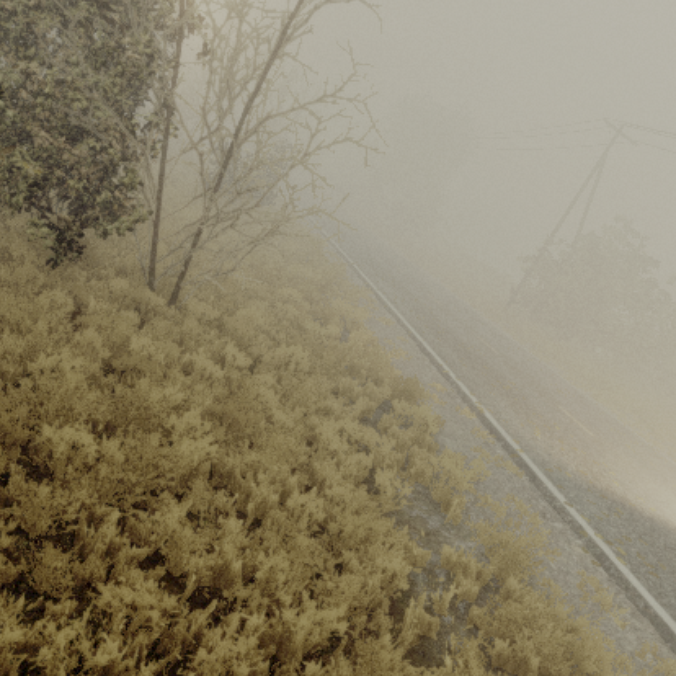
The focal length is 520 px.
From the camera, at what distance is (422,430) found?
356 inches

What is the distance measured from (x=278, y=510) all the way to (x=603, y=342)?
89.0 ft

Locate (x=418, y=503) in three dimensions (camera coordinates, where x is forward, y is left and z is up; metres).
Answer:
(7.43, -1.09, -2.26)

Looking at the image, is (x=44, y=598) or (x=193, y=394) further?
(x=193, y=394)

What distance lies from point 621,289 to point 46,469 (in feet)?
95.1

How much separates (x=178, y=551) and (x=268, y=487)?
67.1 inches

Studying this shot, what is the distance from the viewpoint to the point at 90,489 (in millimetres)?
4599

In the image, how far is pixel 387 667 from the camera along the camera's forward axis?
14.3 ft

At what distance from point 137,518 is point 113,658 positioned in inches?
62.4

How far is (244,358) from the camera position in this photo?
8421 mm

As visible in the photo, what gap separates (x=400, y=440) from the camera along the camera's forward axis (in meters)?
8.46

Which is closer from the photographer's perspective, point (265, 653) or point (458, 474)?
point (265, 653)

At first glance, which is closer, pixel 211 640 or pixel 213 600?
pixel 211 640

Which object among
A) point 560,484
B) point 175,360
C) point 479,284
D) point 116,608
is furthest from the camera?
point 479,284

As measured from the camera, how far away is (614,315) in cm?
2874

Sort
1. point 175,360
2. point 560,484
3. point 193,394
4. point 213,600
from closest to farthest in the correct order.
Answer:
1. point 213,600
2. point 193,394
3. point 175,360
4. point 560,484

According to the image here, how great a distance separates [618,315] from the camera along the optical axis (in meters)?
27.5

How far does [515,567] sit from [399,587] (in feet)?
5.49

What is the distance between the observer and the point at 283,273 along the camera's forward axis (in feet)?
50.7

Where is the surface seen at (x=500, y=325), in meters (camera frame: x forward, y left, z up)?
(26.79, -8.09, 0.70)

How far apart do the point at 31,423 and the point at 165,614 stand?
227cm

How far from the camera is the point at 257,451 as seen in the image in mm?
6180
